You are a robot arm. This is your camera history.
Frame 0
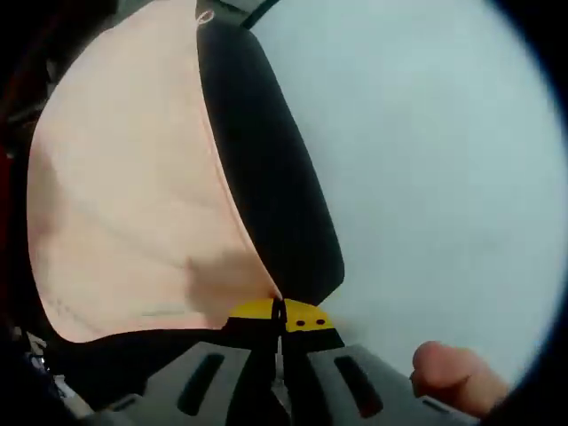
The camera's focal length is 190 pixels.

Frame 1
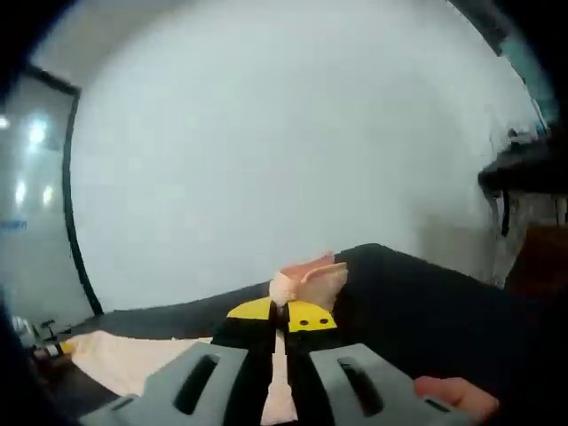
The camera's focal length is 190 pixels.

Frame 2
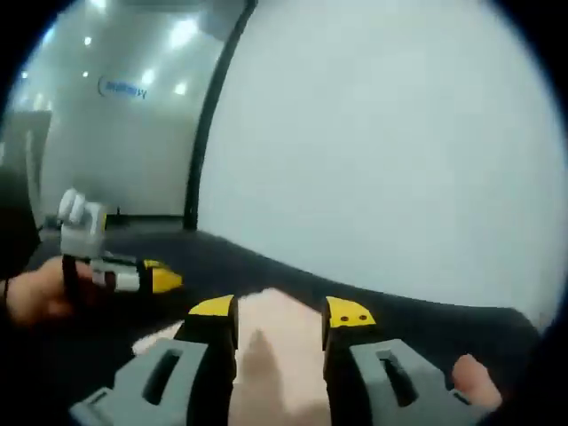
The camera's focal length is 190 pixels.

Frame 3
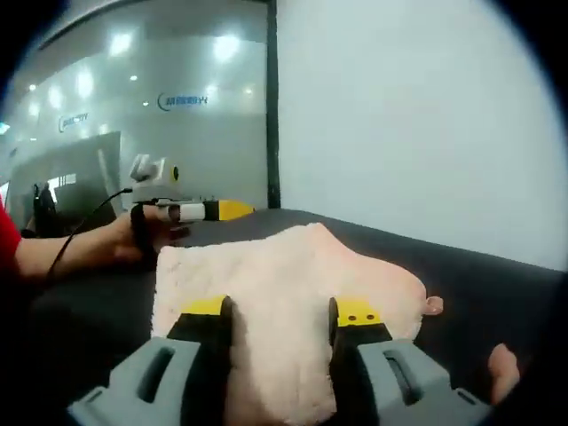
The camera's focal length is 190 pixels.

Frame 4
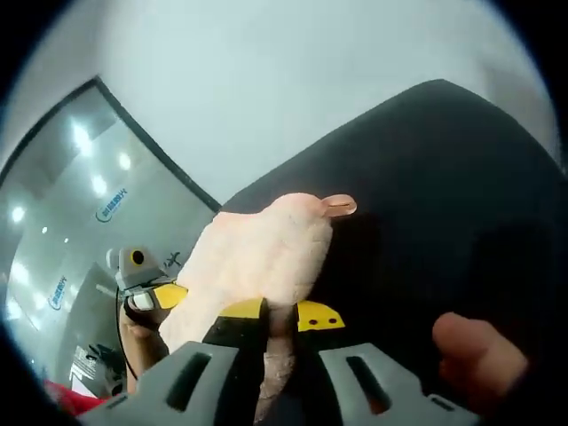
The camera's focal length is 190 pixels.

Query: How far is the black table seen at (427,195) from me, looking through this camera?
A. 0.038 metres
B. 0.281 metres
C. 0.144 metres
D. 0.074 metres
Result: C. 0.144 metres
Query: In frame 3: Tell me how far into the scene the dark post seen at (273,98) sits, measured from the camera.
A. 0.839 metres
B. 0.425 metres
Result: A. 0.839 metres
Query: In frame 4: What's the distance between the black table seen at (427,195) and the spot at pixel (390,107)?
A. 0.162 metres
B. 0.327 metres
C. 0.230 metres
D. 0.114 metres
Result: B. 0.327 metres
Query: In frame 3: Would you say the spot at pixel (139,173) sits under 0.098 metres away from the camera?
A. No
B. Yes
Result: A. No
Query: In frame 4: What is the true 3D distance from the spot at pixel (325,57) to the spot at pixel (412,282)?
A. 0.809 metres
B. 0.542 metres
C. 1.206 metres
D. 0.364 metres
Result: B. 0.542 metres
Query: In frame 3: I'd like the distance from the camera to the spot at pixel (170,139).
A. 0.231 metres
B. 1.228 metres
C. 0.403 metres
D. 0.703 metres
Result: D. 0.703 metres
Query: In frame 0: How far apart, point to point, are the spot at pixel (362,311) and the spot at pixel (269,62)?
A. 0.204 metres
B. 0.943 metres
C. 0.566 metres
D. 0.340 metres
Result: B. 0.943 metres
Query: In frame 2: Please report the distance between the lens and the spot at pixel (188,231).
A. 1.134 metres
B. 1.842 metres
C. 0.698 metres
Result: C. 0.698 metres
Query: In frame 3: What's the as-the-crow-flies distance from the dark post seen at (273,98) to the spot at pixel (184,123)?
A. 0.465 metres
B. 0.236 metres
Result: A. 0.465 metres
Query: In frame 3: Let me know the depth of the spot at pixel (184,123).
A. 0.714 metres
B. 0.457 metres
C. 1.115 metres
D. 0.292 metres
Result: A. 0.714 metres
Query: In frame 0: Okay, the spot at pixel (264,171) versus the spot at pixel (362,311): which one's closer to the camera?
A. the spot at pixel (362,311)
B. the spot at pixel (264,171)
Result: B. the spot at pixel (264,171)
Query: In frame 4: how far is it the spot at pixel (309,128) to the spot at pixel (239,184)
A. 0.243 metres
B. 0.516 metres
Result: B. 0.516 metres
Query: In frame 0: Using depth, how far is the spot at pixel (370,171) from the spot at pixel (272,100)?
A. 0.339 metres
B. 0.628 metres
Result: A. 0.339 metres
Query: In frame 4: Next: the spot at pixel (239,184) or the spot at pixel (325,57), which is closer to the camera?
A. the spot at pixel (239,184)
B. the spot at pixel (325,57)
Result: B. the spot at pixel (325,57)
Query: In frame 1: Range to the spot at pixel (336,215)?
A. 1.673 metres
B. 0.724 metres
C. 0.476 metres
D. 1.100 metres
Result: C. 0.476 metres
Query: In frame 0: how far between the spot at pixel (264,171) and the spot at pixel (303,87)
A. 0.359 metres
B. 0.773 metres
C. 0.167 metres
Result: A. 0.359 metres
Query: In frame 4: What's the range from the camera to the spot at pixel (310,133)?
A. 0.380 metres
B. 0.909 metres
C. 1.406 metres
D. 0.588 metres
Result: D. 0.588 metres
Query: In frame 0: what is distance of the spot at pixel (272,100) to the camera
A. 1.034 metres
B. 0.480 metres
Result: B. 0.480 metres
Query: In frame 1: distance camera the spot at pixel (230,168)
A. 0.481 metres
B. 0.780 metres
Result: A. 0.481 metres
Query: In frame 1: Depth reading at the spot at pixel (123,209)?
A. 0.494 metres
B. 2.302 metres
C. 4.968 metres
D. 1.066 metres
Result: A. 0.494 metres
